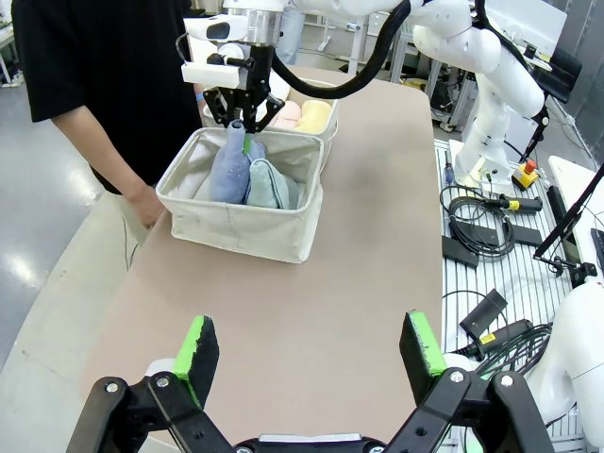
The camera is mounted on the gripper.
A string stretched from pixel 236,306 to the yellow roll seen at 313,115 would measure 47.6 centimeters.
The real-world distance between pixel 537,212 and pixel 562,399 is approximately 76.8 centimeters.
Measured from the camera, the closer of the yellow roll seen at 313,115 and pixel 236,306 is pixel 236,306.
Looking through the camera, pixel 354,354 is about 53.5 centimeters away.
